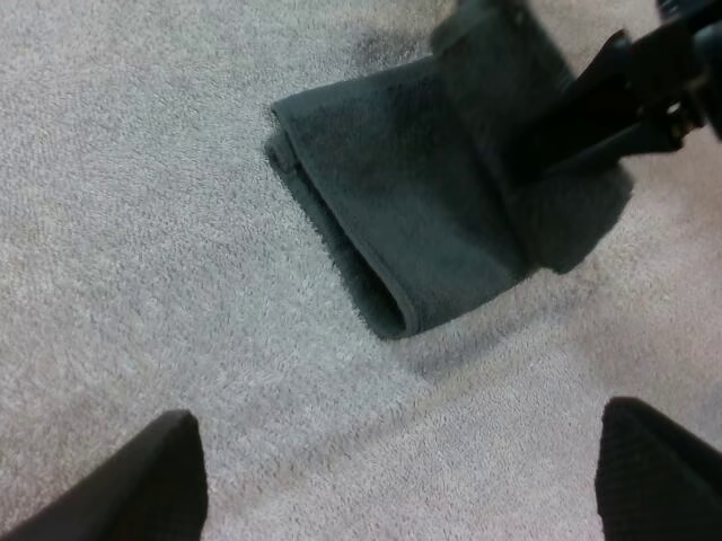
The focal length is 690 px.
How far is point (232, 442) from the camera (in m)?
0.293
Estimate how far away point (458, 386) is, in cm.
35.1
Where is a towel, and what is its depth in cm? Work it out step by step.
Pixel: (387, 157)
Endpoints: (396, 68), (511, 287)
Size in pixels = sqrt((511 - 396)^2 + (287 - 68)^2) = 247 px
Real size: about 13.5 cm
Depth = focal length * real size / size in pixels = 690 * 13.5 / 247 = 37.7 cm
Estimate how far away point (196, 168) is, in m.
0.323
